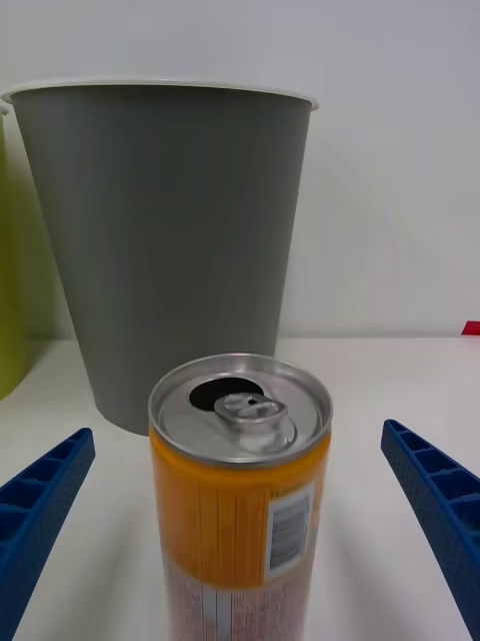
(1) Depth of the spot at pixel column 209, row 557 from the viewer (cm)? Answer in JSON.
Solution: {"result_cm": 10.2}
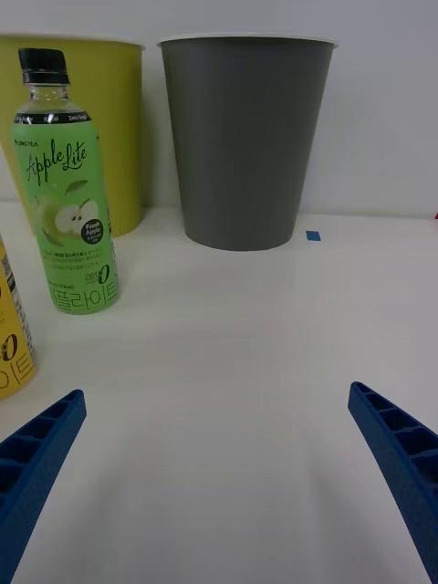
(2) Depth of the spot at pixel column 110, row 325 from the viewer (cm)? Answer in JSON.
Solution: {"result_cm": 31.6}
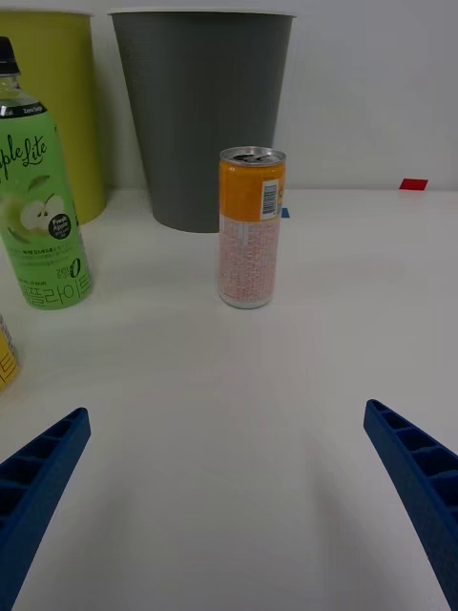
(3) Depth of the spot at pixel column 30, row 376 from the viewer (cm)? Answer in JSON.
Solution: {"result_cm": 27.7}
